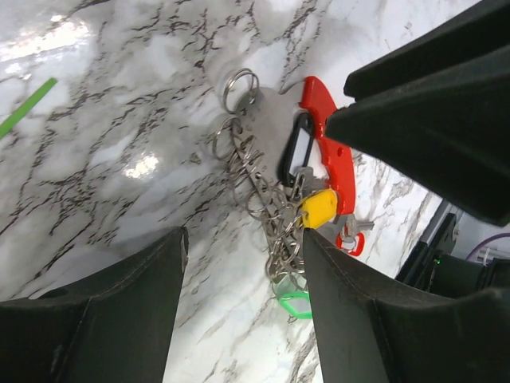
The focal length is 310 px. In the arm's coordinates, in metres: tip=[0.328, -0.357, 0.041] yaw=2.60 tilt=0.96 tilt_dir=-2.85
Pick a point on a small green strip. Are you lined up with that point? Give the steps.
Small green strip: at (40, 93)
Where the gripper would land if it went straight down: (214, 223)
Error right in the picture ≈ -0.070 m
Error up in the picture ≈ 0.063 m
Picture right, in the arm's axes = (cos(yaw), sin(yaw)) = (cos(2.60), sin(2.60)) = (-0.857, 0.516)
Picture up, in the arm's axes = (-sin(yaw), cos(yaw)) = (-0.516, -0.857)
Move = error right × picture right + error up × picture up = -0.070 × (-0.857, 0.516) + 0.063 × (-0.516, -0.857) = (0.027, -0.090) m
New position = tip + move = (0.328, -0.357) + (0.027, -0.090) = (0.355, -0.447) m
Distance to move = √(0.027² + (-0.090)²) = 0.094 m
Lined up (within 0.02 m)? 0.094 ≥ 0.02, so no
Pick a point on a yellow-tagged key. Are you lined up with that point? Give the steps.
Yellow-tagged key: at (319, 207)
Where the gripper would land if it went straight down: (214, 223)
Error right in the picture ≈ 0.084 m
Error up in the picture ≈ -0.004 m
Picture right, in the arm's axes = (cos(yaw), sin(yaw)) = (cos(2.60), sin(2.60)) = (-0.857, 0.516)
Picture up, in the arm's axes = (-sin(yaw), cos(yaw)) = (-0.516, -0.857)
Move = error right × picture right + error up × picture up = 0.084 × (-0.857, 0.516) + (-0.004) × (-0.516, -0.857) = (-0.070, 0.047) m
New position = tip + move = (0.328, -0.357) + (-0.070, 0.047) = (0.258, -0.310) m
Distance to move = √((-0.070)² + 0.047²) = 0.084 m
Lined up (within 0.02 m)? 0.084 ≥ 0.02, so no
